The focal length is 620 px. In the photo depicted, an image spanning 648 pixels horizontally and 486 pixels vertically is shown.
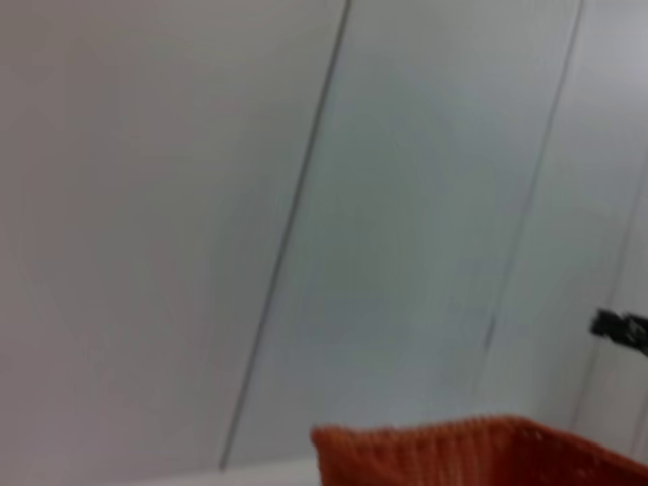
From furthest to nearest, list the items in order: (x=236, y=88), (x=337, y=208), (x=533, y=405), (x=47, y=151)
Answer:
(x=533, y=405) → (x=337, y=208) → (x=236, y=88) → (x=47, y=151)

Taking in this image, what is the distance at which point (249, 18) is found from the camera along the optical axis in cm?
44.2

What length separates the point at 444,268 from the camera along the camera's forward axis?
0.67 meters

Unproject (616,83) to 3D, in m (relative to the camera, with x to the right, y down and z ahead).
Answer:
(0.429, -0.233, 0.895)

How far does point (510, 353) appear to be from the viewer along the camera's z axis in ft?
2.69

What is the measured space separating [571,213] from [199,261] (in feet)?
1.99

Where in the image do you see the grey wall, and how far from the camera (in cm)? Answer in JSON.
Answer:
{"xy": [204, 203], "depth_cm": 44.7}

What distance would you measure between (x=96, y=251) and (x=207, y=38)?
6.34 inches

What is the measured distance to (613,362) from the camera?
3.542 feet

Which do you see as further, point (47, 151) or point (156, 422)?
point (156, 422)

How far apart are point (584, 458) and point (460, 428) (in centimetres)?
10.6

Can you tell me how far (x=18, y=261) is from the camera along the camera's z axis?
36.8cm

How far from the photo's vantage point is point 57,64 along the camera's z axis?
0.36 m

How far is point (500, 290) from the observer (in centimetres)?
76.7

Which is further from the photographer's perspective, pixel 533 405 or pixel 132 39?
pixel 533 405

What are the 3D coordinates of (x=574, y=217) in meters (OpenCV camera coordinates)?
(0.361, -0.040, 0.873)

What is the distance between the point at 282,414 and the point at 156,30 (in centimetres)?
33.1

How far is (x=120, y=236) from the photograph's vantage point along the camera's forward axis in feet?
1.34
